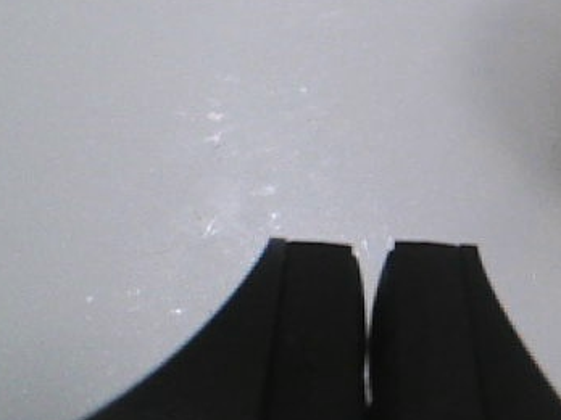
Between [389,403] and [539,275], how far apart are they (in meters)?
0.310

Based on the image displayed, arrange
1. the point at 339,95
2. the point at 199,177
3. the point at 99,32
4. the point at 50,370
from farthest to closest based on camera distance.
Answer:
1. the point at 99,32
2. the point at 339,95
3. the point at 199,177
4. the point at 50,370

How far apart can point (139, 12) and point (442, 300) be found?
429 millimetres

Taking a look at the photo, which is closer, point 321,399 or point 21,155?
point 321,399

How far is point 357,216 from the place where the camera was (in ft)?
1.307

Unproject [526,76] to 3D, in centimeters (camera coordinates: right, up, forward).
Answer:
(14.5, 7.8, 45.1)

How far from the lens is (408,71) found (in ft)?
1.498

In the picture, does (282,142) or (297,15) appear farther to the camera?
(297,15)

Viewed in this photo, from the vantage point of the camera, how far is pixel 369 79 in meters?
0.454

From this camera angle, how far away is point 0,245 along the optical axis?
0.396 m

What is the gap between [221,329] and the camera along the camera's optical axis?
0.308ft

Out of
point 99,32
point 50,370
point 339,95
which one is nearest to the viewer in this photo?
point 50,370

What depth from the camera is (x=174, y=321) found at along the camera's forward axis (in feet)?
1.209

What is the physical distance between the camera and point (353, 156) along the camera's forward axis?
1.378 feet

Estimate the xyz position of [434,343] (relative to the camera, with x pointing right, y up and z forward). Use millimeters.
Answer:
(18, -15, 92)

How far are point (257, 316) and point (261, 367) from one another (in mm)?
11

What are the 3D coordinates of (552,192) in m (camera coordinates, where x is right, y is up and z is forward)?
(0.141, 0.008, 0.401)

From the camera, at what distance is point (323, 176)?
414mm

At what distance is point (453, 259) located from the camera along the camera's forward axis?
0.110 meters

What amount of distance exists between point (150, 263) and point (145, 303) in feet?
0.069

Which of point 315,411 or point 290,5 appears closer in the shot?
point 315,411

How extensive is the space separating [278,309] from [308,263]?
0.013 metres

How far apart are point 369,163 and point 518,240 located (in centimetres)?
8.7
